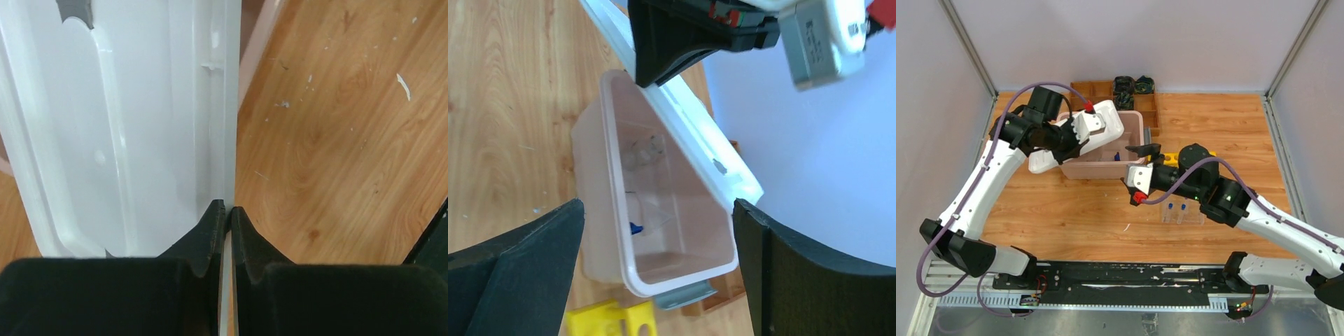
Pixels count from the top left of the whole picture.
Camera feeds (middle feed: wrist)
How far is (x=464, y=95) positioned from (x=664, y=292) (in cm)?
36.9

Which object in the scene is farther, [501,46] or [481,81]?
[501,46]

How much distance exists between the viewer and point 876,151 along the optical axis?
0.570 meters

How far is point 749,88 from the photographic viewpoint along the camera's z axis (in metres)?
0.779

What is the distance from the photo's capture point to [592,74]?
568 mm

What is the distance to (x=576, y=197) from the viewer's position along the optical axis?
17.98 inches

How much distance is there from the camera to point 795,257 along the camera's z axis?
0.251 feet

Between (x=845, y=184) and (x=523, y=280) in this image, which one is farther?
(x=845, y=184)

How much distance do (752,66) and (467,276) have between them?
807 mm

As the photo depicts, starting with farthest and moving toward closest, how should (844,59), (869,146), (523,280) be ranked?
(869,146)
(844,59)
(523,280)

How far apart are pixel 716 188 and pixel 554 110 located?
34.0 centimetres

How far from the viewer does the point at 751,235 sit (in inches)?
4.55

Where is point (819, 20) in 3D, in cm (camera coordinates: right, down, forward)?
(6.8, -6.8, 13.8)

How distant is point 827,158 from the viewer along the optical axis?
63.2 cm

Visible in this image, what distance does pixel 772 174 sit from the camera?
2.341 feet

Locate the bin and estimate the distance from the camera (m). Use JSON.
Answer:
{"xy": [614, 175], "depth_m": 0.349}

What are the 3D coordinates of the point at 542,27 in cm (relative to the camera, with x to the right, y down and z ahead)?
(-22.7, -24.5, 51.9)

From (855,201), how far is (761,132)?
25.8 centimetres
